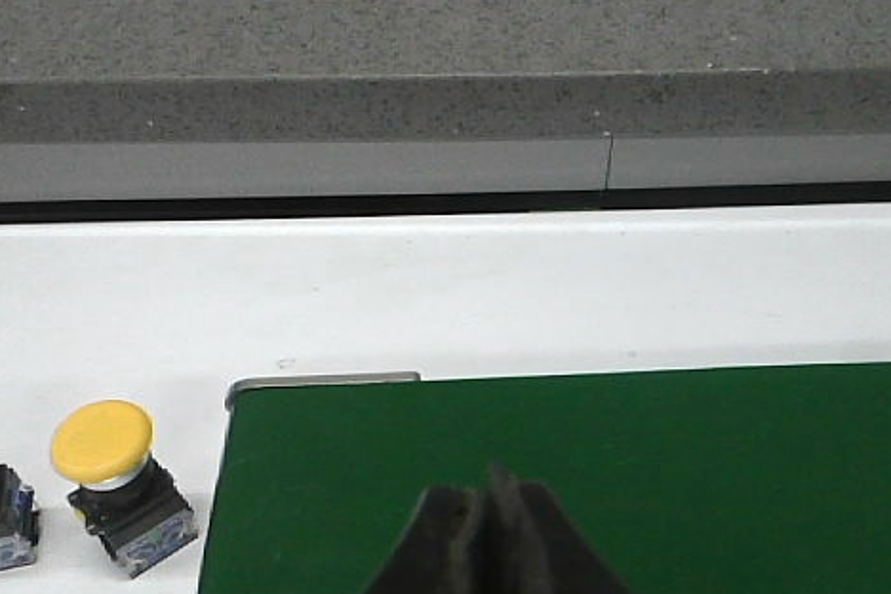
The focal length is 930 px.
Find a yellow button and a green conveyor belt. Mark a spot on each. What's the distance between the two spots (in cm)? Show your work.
Yellow button: at (103, 440), depth ≈ 36.0 cm
Green conveyor belt: at (834, 530), depth ≈ 33.5 cm
Offset across the image ≈ 27.3 cm
Depth offset = 36.0 - 33.5 = 2.5 cm
Straight-line distance = √(offset across the image² + depth offset²) = √(27.3² + 2.5²) = 27.4 cm
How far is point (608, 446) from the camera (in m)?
0.362
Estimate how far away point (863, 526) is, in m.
0.336
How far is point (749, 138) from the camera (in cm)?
53.5
